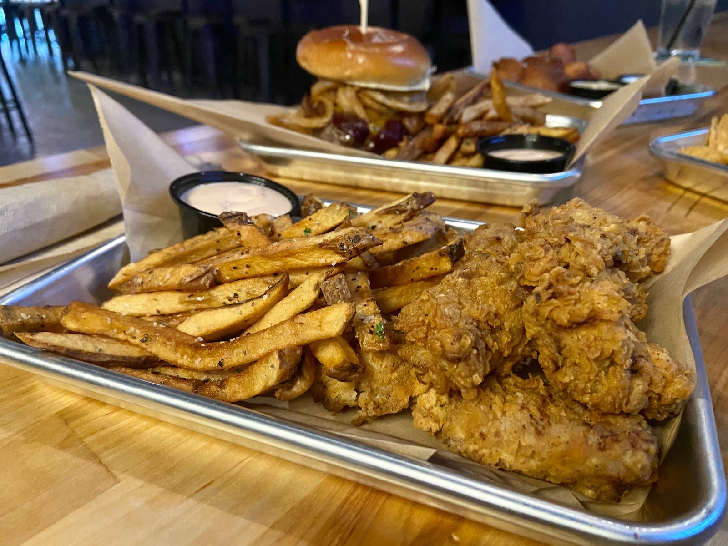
I'd like the distance from the camera to the fresh-cut french fry near (207, 351).
0.357 meters
how far past pixel (269, 341) is pixel (246, 190), depth-wise
0.151 meters
What is the depth value of the fried finger steak near (544, 435)?
0.323 meters
Depth reading at pixel (119, 432)?
0.345 meters
Find the distance between pixel (567, 324) and the camera.
0.327 meters
